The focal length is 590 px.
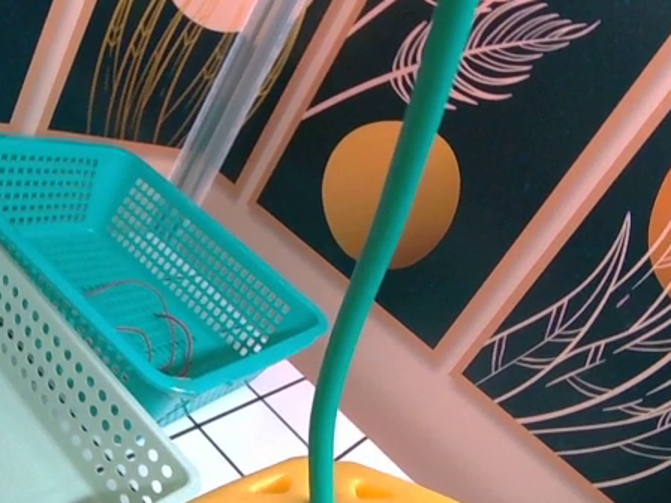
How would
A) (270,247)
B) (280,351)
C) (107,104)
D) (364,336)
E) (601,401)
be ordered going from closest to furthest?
(280,351)
(601,401)
(107,104)
(364,336)
(270,247)

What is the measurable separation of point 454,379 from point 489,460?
97 mm

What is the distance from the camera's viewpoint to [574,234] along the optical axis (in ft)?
2.023

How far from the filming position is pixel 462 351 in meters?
0.678

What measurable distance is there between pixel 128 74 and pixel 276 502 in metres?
0.674

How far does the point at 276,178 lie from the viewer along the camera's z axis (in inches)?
31.06

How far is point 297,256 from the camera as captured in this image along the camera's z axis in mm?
778

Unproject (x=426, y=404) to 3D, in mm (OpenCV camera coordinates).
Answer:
(107, 182, 700)

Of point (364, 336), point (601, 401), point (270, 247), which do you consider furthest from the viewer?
point (270, 247)

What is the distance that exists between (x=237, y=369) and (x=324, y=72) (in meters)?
0.433

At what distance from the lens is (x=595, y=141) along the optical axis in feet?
1.980

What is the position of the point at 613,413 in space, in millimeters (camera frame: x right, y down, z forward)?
(283, 166, 603)

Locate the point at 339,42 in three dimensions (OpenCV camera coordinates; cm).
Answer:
(0.4, -25.6, 73.6)

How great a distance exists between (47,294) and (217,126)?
16.20 inches

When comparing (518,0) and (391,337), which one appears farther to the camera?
(391,337)

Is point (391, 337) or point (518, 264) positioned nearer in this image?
point (518, 264)

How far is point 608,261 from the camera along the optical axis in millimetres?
602

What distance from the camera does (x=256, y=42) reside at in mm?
762

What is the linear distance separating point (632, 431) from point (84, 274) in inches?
23.28

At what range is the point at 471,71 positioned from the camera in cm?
66.0

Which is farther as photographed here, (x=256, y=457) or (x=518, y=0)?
(x=518, y=0)

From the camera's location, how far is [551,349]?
631mm

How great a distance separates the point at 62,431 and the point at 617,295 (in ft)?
1.718
